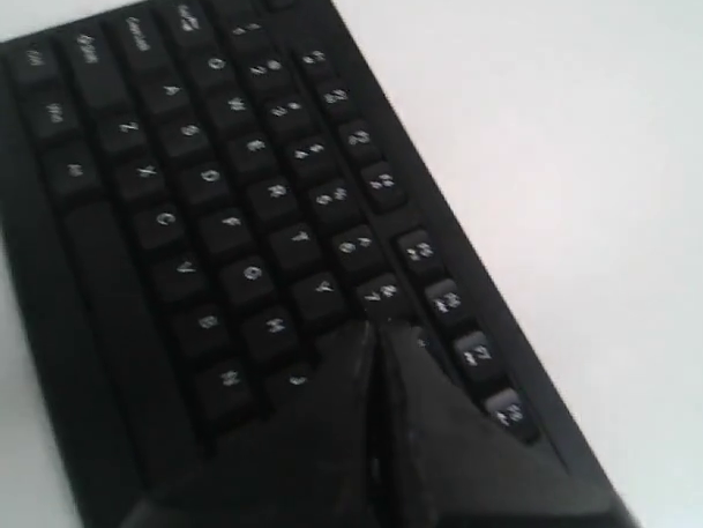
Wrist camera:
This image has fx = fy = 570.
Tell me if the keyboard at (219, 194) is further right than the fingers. Nope
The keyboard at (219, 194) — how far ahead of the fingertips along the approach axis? The approach-axis offset between the TCP and the keyboard at (219, 194) is 9.2 centimeters.
